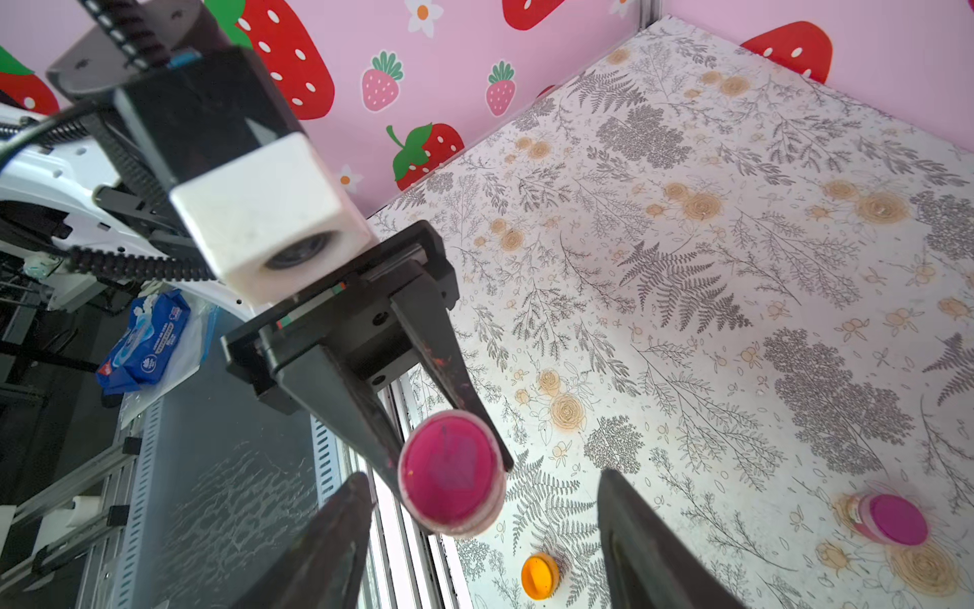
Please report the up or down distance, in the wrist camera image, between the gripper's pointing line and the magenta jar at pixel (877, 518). 6.8 in down in the wrist view.
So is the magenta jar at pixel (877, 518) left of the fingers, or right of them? Hmm, right.
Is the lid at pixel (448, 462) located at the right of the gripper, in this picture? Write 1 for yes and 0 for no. 0
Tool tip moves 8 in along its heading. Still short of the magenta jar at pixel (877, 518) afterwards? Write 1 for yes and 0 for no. 0
